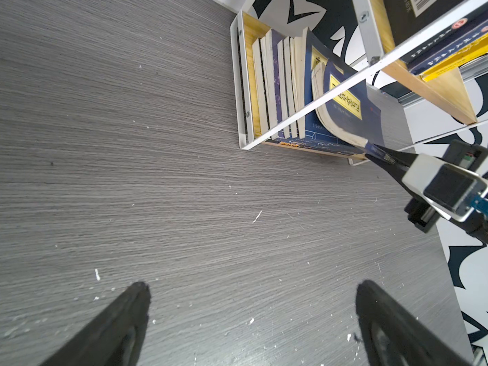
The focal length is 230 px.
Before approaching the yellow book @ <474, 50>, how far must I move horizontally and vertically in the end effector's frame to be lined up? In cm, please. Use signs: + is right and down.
(18.0, -8.2)
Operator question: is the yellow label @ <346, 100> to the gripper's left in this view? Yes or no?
No
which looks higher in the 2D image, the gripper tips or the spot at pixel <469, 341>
The gripper tips
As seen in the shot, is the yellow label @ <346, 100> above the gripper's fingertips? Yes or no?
Yes
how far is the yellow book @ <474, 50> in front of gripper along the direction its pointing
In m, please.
0.138
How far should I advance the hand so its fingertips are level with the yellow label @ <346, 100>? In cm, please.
26.8
